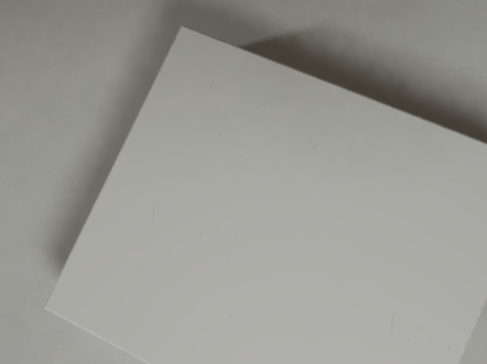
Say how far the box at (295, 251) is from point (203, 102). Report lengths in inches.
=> 2.5
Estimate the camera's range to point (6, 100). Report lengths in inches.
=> 10.6
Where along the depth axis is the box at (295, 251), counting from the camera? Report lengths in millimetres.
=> 206
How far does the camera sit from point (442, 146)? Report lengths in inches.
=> 8.1
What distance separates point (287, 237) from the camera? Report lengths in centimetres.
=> 20.7
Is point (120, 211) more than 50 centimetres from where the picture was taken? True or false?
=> False.
